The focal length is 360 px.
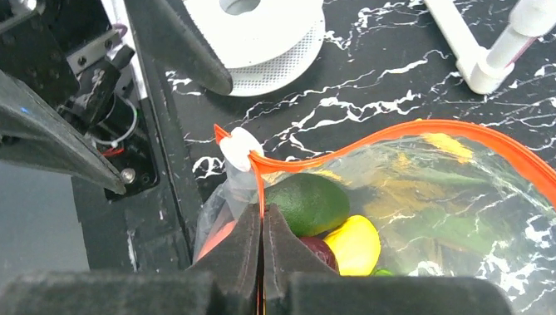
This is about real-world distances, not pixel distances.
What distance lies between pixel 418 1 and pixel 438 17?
49 millimetres

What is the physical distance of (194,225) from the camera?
41.4cm

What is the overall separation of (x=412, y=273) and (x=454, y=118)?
18.0 centimetres

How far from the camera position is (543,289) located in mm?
346

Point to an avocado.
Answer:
(312, 202)

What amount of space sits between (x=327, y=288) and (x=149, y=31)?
0.204m

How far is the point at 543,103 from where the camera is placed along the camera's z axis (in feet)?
1.335

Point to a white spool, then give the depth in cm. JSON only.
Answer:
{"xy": [254, 19], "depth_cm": 41.7}

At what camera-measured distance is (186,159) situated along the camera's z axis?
44.3 centimetres

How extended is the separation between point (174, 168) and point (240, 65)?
15.1 centimetres

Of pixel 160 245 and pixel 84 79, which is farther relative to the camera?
pixel 160 245

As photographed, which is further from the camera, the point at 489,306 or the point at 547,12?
the point at 547,12

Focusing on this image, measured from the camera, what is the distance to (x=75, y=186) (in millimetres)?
451

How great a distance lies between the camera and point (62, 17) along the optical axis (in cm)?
19.3

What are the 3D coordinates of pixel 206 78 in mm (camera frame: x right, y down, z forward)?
(-40, -44, 201)

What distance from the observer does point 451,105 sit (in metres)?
0.420

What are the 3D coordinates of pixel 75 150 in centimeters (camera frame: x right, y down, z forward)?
(-8.6, -0.3, 14.9)

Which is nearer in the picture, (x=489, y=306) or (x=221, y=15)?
(x=489, y=306)

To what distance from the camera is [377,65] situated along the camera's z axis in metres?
0.450
